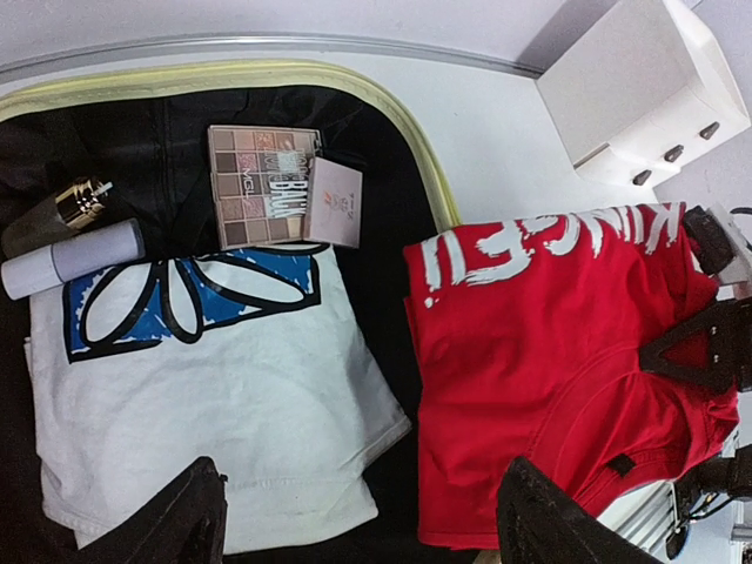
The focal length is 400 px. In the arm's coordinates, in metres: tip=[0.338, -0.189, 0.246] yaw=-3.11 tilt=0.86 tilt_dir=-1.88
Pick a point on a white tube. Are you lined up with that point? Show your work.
White tube: at (71, 260)
Spot straight below the gripper: (263, 438)
Error right in the picture ≈ -0.156 m
Error up in the picture ≈ 0.109 m
Picture right, in the arm's axes = (cos(yaw), sin(yaw)) = (cos(-3.11), sin(-3.11)) = (-1.000, -0.032)
Picture up, in the arm's axes = (-sin(yaw), cos(yaw)) = (0.032, -1.000)
Move = error right * picture right + error up * picture up = -0.156 * (-1.000, -0.032) + 0.109 * (0.032, -1.000) = (0.159, -0.104) m
Goal = tip + move = (0.338, -0.189) + (0.159, -0.104) = (0.497, -0.293) m
Distance to move = sqrt(0.159^2 + (-0.104)^2) = 0.190 m
Lined up (within 0.02 m)? 0.190 >= 0.02, so no
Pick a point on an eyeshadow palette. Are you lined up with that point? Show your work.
Eyeshadow palette: at (264, 181)
Spot straight below the gripper: (263, 438)
Error right in the picture ≈ -0.017 m
Error up in the picture ≈ 0.198 m
Picture right, in the arm's axes = (cos(yaw), sin(yaw)) = (cos(-3.11), sin(-3.11)) = (-1.000, -0.032)
Picture up, in the arm's axes = (-sin(yaw), cos(yaw)) = (0.032, -1.000)
Move = error right * picture right + error up * picture up = -0.017 * (-1.000, -0.032) + 0.198 * (0.032, -1.000) = (0.023, -0.197) m
Goal = tip + move = (0.338, -0.189) + (0.023, -0.197) = (0.361, -0.386) m
Distance to move = sqrt(0.023^2 + (-0.197)^2) = 0.198 m
Lined up (within 0.02 m)? 0.198 >= 0.02, so no
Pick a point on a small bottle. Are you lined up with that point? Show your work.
Small bottle: at (53, 214)
Spot straight below the gripper: (263, 438)
Error right in the picture ≈ -0.176 m
Error up in the picture ≈ 0.137 m
Picture right, in the arm's axes = (cos(yaw), sin(yaw)) = (cos(-3.11), sin(-3.11)) = (-1.000, -0.032)
Picture up, in the arm's axes = (-sin(yaw), cos(yaw)) = (0.032, -1.000)
Move = error right * picture right + error up * picture up = -0.176 * (-1.000, -0.032) + 0.137 * (0.032, -1.000) = (0.180, -0.131) m
Goal = tip + move = (0.338, -0.189) + (0.180, -0.131) = (0.518, -0.320) m
Distance to move = sqrt(0.180^2 + (-0.131)^2) = 0.223 m
Lined up (within 0.02 m)? 0.223 >= 0.02, so no
